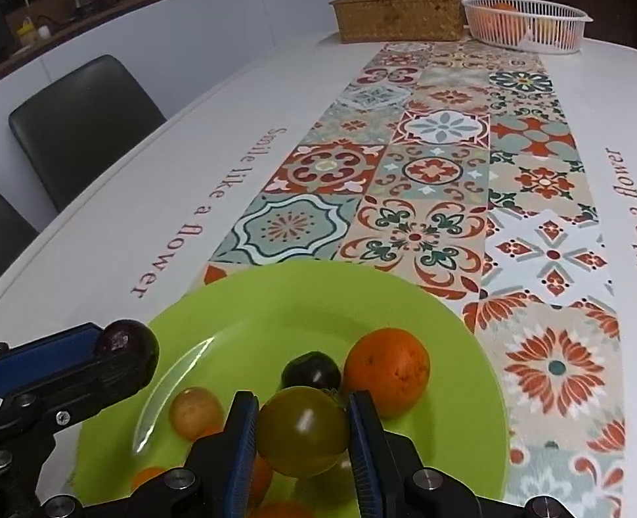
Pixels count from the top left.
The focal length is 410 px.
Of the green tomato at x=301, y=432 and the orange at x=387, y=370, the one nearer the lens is the green tomato.
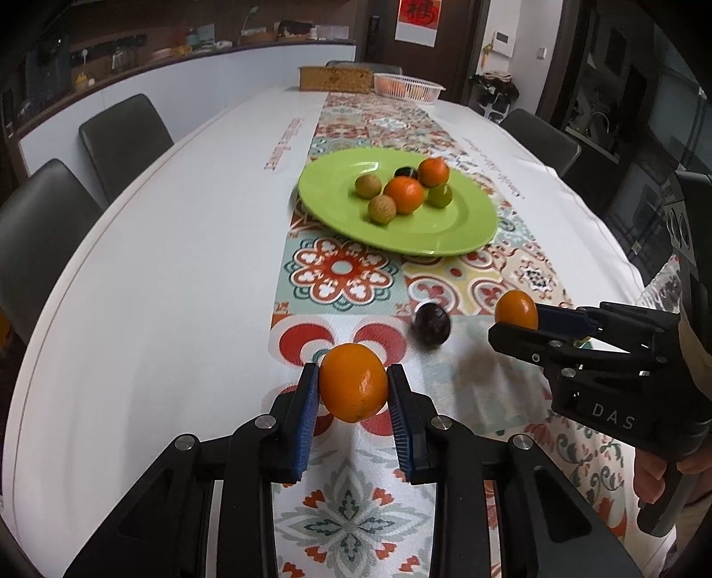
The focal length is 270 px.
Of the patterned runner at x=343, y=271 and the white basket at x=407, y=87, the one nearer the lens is the patterned runner.
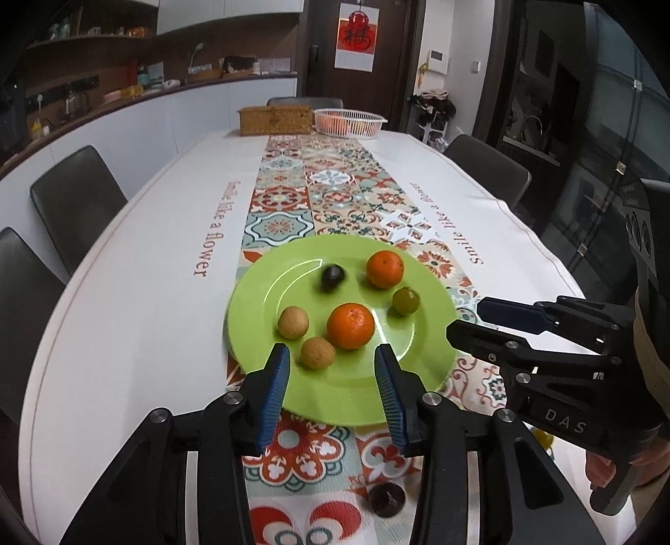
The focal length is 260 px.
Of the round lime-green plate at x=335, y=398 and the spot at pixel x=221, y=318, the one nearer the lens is the round lime-green plate at x=335, y=398.
